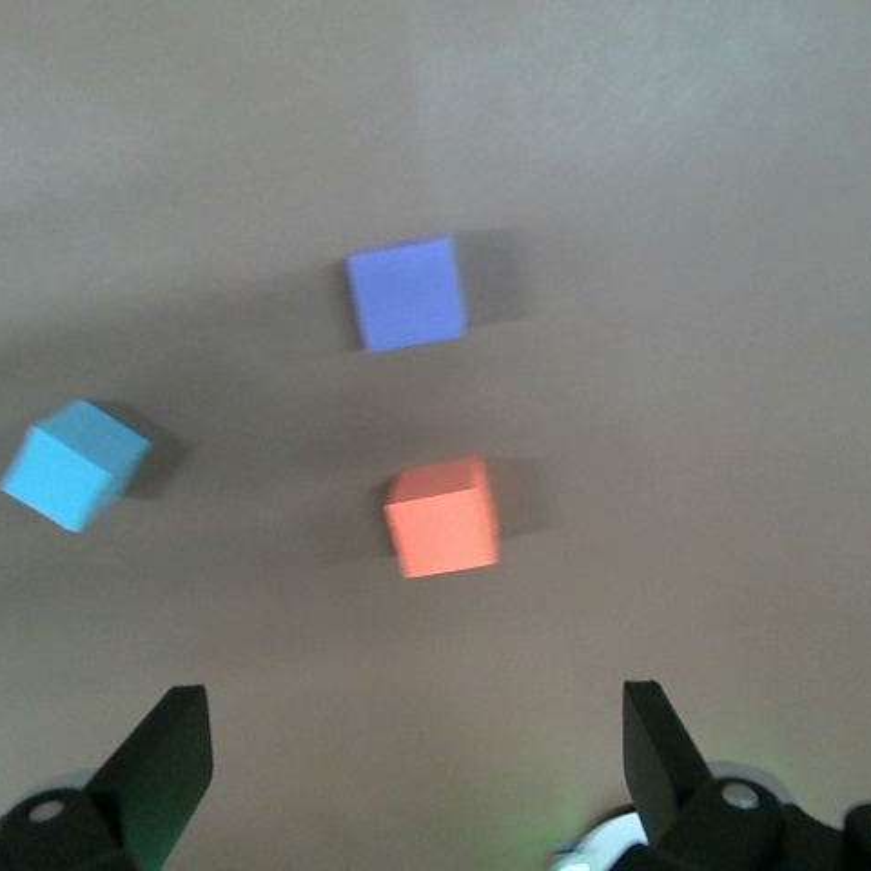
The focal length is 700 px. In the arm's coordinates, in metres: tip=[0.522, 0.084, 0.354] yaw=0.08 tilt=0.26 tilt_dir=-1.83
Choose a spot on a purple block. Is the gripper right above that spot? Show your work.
Purple block: at (407, 294)
Where the gripper would land: (485, 344)
Gap right in the picture ≈ -0.045 m
Gap up in the picture ≈ 0.044 m
Picture right, in the arm's axes = (cos(yaw), sin(yaw)) = (cos(0.08), sin(0.08)) = (0.997, 0.080)
Picture up, in the arm's axes = (-sin(yaw), cos(yaw)) = (-0.080, 0.997)
Move = gap right * picture right + gap up * picture up = -0.045 * (0.997, 0.080) + 0.044 * (-0.080, 0.997) = (-0.048, 0.040) m
Target = tip + move = (0.522, 0.084) + (-0.048, 0.040) = (0.474, 0.124) m
Length of the move = sqrt((-0.048)^2 + 0.040^2) = 0.062 m
Lined up (within 0.02 m)? 0.062 >= 0.02, so no
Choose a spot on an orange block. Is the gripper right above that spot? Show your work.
Orange block: at (443, 518)
Where the gripper would land: (485, 344)
Gap right in the picture ≈ -0.027 m
Gap up in the picture ≈ -0.111 m
Picture right, in the arm's axes = (cos(yaw), sin(yaw)) = (cos(0.08), sin(0.08)) = (0.997, 0.080)
Picture up, in the arm's axes = (-sin(yaw), cos(yaw)) = (-0.080, 0.997)
Move = gap right * picture right + gap up * picture up = -0.027 * (0.997, 0.080) + (-0.111) * (-0.080, 0.997) = (-0.018, -0.113) m
Target = tip + move = (0.522, 0.084) + (-0.018, -0.113) = (0.504, -0.029) m
Length of the move = sqrt((-0.018)^2 + (-0.113)^2) = 0.114 m
Lined up (within 0.02 m)? 0.114 >= 0.02, so no
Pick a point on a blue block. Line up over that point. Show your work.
Blue block: at (75, 467)
Where the gripper would land: (485, 344)
Gap right in the picture ≈ -0.277 m
Gap up in the picture ≈ -0.070 m
Picture right, in the arm's axes = (cos(yaw), sin(yaw)) = (cos(0.08), sin(0.08)) = (0.997, 0.080)
Picture up, in the arm's axes = (-sin(yaw), cos(yaw)) = (-0.080, 0.997)
Move = gap right * picture right + gap up * picture up = -0.277 * (0.997, 0.080) + (-0.070) * (-0.080, 0.997) = (-0.271, -0.092) m
Target = tip + move = (0.522, 0.084) + (-0.271, -0.092) = (0.251, -0.008) m
Length of the move = sqrt((-0.271)^2 + (-0.092)^2) = 0.286 m
Lined up to begin with (within 0.02 m)? 0.286 >= 0.02, so no
